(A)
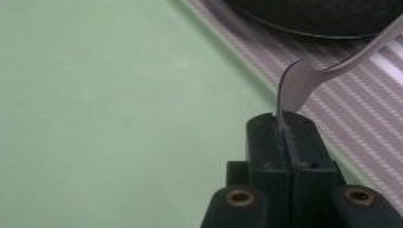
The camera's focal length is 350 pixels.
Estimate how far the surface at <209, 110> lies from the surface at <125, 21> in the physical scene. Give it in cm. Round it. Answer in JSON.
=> {"value_cm": 11}
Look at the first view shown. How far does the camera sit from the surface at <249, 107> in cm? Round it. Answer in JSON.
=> {"value_cm": 24}
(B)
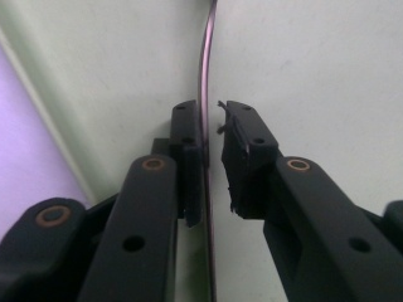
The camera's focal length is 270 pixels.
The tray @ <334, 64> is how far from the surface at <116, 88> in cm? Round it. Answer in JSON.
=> {"value_cm": 10}
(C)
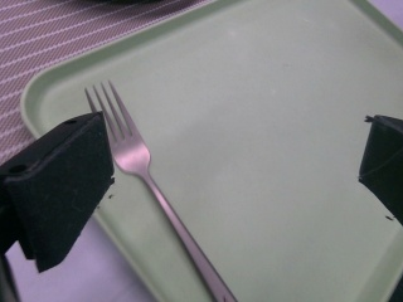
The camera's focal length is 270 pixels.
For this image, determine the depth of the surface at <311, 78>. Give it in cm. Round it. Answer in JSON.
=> {"value_cm": 26}
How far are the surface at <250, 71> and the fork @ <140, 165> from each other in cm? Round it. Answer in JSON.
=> {"value_cm": 13}
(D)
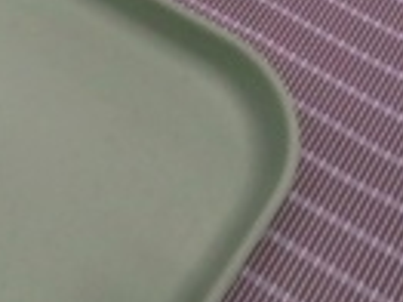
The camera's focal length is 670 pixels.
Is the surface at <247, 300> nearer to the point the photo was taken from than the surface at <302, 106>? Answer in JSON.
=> {"value": true}
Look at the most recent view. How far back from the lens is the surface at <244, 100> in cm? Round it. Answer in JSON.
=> {"value_cm": 18}
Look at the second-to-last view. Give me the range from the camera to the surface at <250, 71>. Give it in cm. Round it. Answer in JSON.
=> {"value_cm": 25}
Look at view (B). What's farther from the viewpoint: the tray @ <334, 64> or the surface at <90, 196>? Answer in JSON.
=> {"value": "tray @ <334, 64>"}
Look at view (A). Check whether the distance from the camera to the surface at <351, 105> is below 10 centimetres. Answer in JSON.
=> {"value": false}
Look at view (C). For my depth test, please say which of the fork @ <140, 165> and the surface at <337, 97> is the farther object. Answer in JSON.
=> {"value": "surface at <337, 97>"}
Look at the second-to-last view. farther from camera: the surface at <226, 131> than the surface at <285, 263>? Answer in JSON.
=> {"value": true}
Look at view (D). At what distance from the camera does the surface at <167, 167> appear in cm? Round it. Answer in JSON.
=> {"value_cm": 18}
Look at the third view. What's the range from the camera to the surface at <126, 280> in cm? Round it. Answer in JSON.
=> {"value_cm": 16}
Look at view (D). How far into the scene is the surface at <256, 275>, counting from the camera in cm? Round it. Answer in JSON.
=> {"value_cm": 17}
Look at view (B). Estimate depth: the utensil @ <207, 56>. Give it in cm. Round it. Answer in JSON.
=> {"value_cm": 11}
